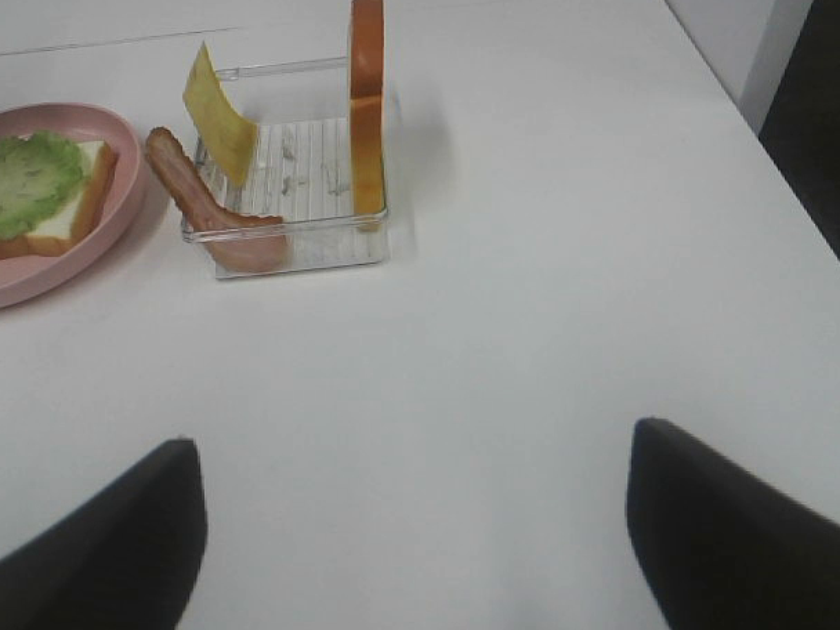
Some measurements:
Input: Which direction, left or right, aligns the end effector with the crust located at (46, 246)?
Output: To line up with the crust located at (46, 246), the gripper must shift left.
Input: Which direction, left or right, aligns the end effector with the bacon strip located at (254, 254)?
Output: To line up with the bacon strip located at (254, 254), the gripper must shift left.
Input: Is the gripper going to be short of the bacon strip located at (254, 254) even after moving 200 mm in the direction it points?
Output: yes
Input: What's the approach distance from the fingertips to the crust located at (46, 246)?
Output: Ignoring sideways offset, the crust located at (46, 246) is ahead of the fingertips along the gripper's pointing direction by 371 mm.
